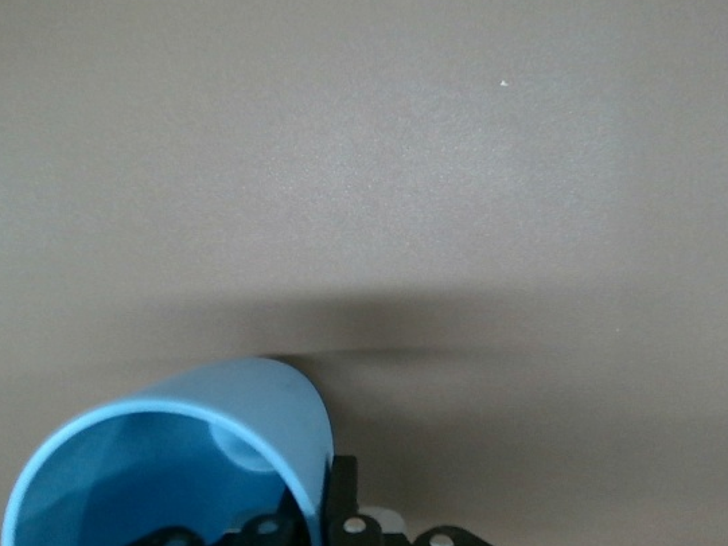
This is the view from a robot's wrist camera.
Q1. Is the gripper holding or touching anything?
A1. Yes, the black gripper appears to be holding a blue cup by its wall.

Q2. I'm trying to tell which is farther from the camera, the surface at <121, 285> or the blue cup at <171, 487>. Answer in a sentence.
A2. Between the surface at <121, 285> and the blue cup at <171, 487>, the object deeper in the scene is the surface at <121, 285>.

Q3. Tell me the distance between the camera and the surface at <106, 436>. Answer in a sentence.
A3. The range from the camera to the surface at <106, 436> is 16.2 centimetres.

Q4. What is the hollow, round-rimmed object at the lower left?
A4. A light blue cup

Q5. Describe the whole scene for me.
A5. A light blue cup is at the lower left, with its open end facing the camera and black gripper parts around its rim. Behind it is a plain grey-brown surface with soft shadows and a faint shine. The rest of the surface is almost empty, apart from a tiny white speck near the top right.

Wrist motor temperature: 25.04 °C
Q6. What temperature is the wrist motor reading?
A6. The wrist motor is reading 25.04 °C.

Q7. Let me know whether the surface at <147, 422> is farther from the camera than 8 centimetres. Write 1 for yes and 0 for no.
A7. 1

